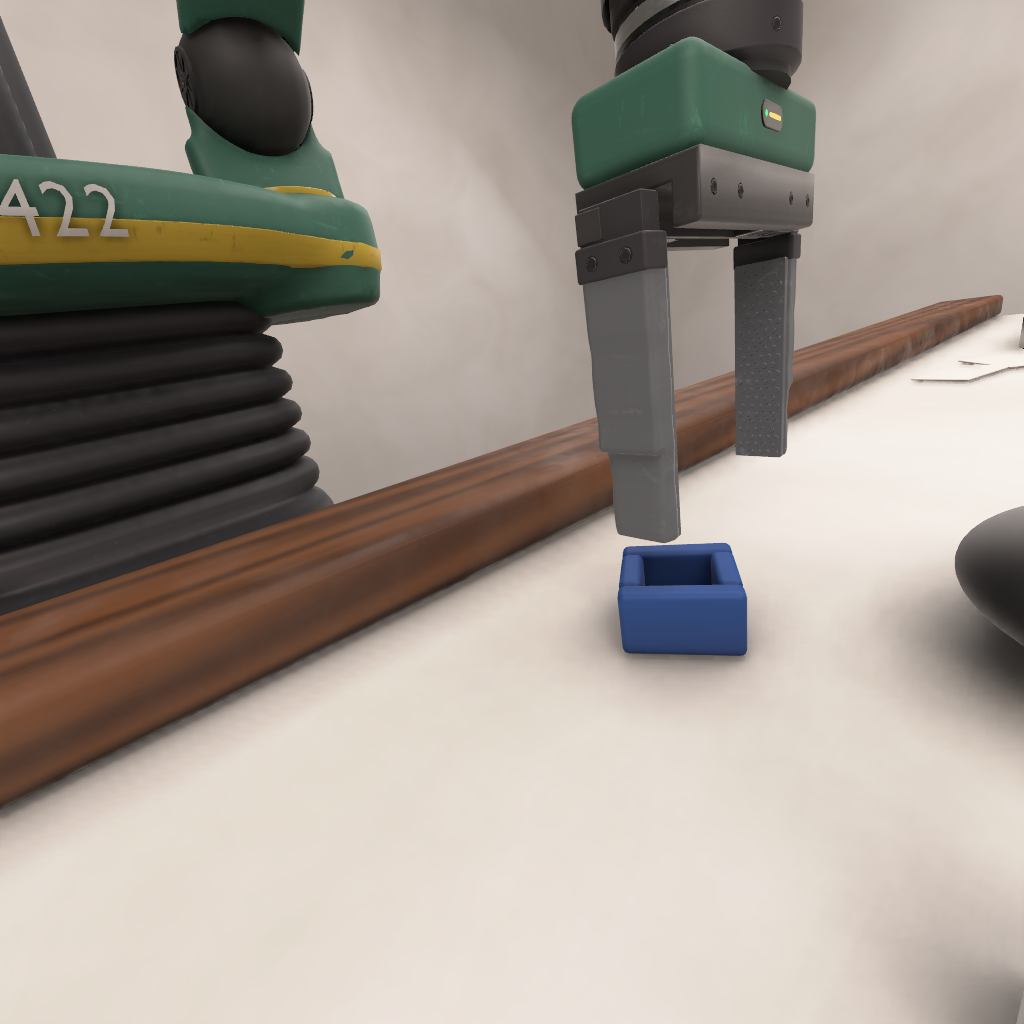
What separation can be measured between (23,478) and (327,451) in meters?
1.674

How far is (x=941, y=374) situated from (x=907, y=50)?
6.788ft

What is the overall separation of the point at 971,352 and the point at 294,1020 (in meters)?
1.047

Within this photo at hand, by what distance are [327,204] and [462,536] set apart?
34.8cm

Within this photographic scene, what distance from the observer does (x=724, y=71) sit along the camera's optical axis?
0.489 feet

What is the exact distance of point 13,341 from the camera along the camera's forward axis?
0.344 m

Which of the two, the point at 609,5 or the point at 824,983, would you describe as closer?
the point at 824,983

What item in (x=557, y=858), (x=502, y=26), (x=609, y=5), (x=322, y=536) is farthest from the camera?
(x=502, y=26)

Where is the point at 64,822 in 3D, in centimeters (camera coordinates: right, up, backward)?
(-16.1, -11.2, -17.9)

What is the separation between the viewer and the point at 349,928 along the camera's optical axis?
0.426 ft

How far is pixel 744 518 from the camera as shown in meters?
0.328

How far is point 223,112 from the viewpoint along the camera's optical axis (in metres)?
0.434

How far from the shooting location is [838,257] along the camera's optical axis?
2.132 meters

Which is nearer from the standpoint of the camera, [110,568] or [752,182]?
[752,182]

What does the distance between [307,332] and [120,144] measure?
68.6cm

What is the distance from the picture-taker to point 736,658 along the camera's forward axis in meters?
0.203

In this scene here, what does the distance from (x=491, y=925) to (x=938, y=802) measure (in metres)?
0.124

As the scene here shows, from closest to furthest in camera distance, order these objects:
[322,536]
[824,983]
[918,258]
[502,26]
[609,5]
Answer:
1. [824,983]
2. [609,5]
3. [322,536]
4. [918,258]
5. [502,26]

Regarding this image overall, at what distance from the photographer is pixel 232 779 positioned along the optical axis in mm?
185

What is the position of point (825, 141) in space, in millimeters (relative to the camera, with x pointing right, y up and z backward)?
(1284, 1517, -2037)

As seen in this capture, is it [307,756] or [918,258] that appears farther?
[918,258]

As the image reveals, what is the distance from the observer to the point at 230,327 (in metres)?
0.446

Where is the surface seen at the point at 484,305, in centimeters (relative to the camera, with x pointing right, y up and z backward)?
(-12.8, 95.9, -231.0)
